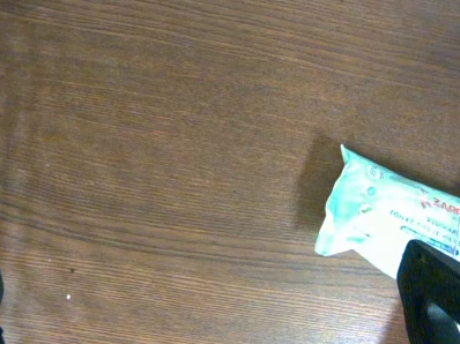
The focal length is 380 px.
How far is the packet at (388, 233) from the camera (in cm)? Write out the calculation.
True size: about 6.7 cm
Edges: (375, 265), (412, 181)
Apparent size = sqrt((412 - 375)^2 + (265 - 181)^2) = 92 px
Depth = focal length * true size / apparent size = 380 * 6.7 / 92 = 27.7 cm
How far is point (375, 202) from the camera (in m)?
0.26
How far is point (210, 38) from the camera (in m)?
0.30
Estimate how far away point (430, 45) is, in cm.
31.6
